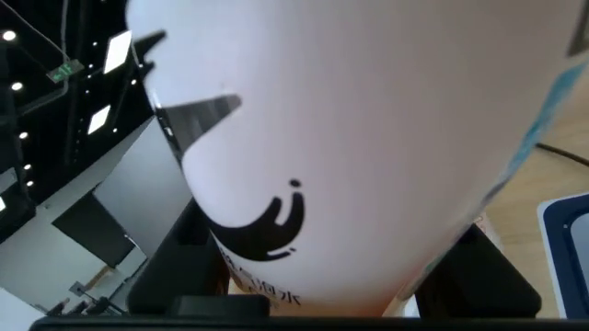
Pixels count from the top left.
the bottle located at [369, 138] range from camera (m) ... 0.048
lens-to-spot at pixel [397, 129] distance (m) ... 0.048
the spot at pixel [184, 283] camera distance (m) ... 0.072
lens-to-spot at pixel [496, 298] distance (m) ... 0.067
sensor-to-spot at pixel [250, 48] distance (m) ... 0.044
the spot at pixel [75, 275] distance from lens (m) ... 4.167
